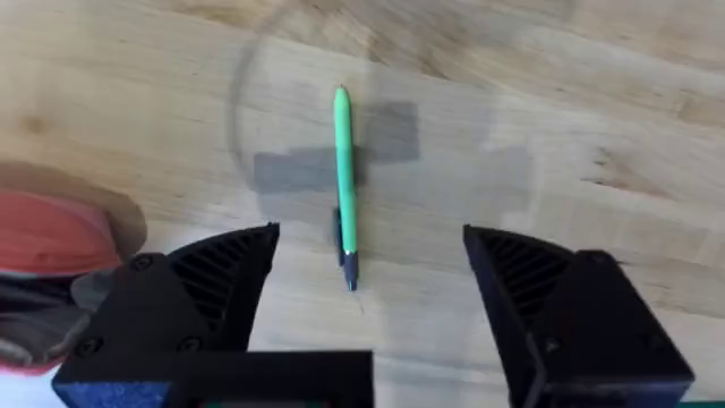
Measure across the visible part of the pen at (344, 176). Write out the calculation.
Actual size ≈ 14.3 cm
Edges: (343, 87), (347, 286)
Apparent size = √((347 − 343)² + (286 − 87)²) = 199 px
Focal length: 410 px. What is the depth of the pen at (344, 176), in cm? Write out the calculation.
Distance from the camera = focal length × actual size ÷ apparent size = 410 × 14.3 ÷ 199 = 29.5 cm
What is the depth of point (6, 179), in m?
0.269
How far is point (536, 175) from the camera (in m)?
0.297
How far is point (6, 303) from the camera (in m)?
0.238
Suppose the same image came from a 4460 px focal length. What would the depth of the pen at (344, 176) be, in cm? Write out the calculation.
Distance from the camera = focal length × actual size ÷ apparent size = 4460 × 14.3 ÷ 199 = 320.5 cm
